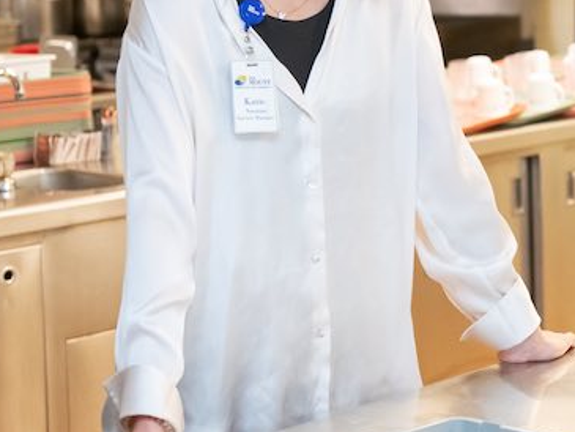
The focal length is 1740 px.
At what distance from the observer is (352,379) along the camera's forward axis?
9.07 ft

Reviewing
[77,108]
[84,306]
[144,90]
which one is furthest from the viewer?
[77,108]

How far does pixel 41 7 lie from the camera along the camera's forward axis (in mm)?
6092

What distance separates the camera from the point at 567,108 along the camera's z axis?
5.31 meters

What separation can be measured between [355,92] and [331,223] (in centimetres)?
20

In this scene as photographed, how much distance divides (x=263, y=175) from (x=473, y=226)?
367 mm

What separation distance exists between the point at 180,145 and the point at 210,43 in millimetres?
173

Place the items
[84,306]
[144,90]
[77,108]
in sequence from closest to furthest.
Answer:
[144,90], [84,306], [77,108]

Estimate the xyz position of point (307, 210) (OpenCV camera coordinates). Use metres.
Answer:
(0.03, -0.01, 2.62)

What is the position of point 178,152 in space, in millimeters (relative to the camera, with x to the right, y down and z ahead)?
(-152, -90, 2457)

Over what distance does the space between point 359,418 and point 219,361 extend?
0.35m

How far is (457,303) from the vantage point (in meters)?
2.76

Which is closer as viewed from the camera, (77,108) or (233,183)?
(233,183)

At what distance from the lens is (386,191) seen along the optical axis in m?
2.71

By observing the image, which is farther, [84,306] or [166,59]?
[84,306]

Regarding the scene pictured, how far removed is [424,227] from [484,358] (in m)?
2.32

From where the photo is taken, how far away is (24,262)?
3.84m

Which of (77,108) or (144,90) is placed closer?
(144,90)

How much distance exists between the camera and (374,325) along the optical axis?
2754mm

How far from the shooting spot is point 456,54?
22.6 feet

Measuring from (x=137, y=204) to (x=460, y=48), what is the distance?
15.1 ft

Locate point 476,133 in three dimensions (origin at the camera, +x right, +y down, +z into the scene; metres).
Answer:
(0.55, -0.24, 5.00)

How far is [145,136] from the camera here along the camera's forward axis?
2449 mm
